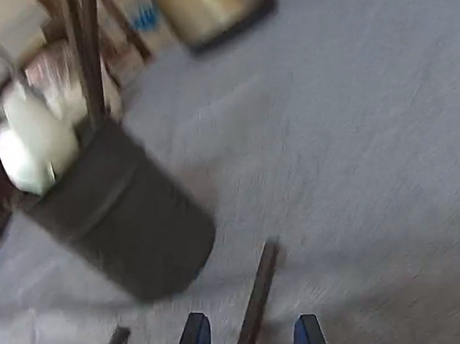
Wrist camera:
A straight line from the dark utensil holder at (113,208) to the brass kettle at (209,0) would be 13.1 inches long.
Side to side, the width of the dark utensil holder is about 2.3 inches.
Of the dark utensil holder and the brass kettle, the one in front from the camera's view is the dark utensil holder.
